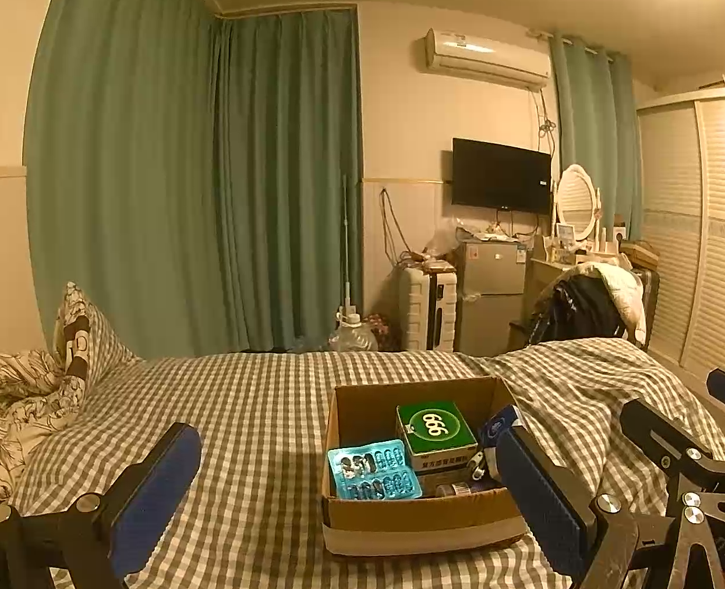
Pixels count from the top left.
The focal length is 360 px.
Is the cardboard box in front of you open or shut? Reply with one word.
Open
Please give distance of the teal blister pack at x=371, y=469 from the point at x=82, y=334. Measure in m. Answer in a sentence.
The distance of the teal blister pack at x=371, y=469 from the point at x=82, y=334 is about 0.54 m.
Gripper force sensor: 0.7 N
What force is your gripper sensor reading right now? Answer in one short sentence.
My gripper force sensor reads 0.7 N.
At what distance from the camera does the teal blister pack at x=371, y=469 appear? Measure in m. Answer in a sentence.
From the lens, the teal blister pack at x=371, y=469 is about 0.33 m away.
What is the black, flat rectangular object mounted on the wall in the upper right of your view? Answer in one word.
Television
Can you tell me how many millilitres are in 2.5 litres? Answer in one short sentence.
There are 2,500 millilitres in 2.5 litres.
Of the small fridge at x=490, y=297 and the green medicine carton at x=436, y=430, which one is farther from the camera? Answer in a sentence.
From the camera's viewpoint, the farther of the green medicine carton at x=436, y=430 and the small fridge at x=490, y=297 is the small fridge.
quick check: the spot at pixel x=530, y=297 or the point at x=82, y=334 closer to cam? Answer in a sentence.
Of the spot at pixel x=530, y=297 and the point at x=82, y=334, the camera is closer to the point at x=82, y=334.
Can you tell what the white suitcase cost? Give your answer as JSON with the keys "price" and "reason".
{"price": null, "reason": "I can't tell what the suitcase cost from a photo."}
